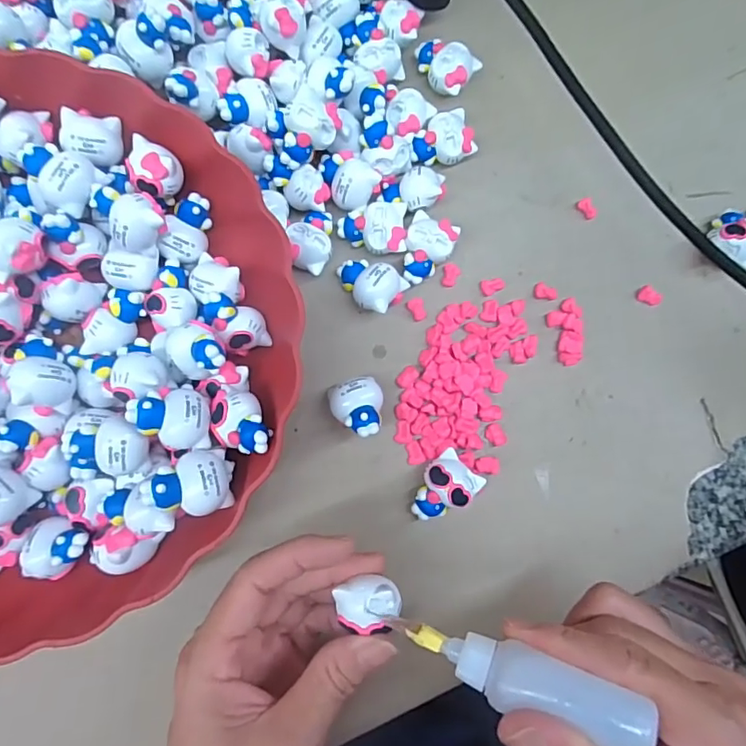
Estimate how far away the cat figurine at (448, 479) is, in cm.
26.3
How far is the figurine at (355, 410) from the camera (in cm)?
26.4
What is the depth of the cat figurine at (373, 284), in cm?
27.2
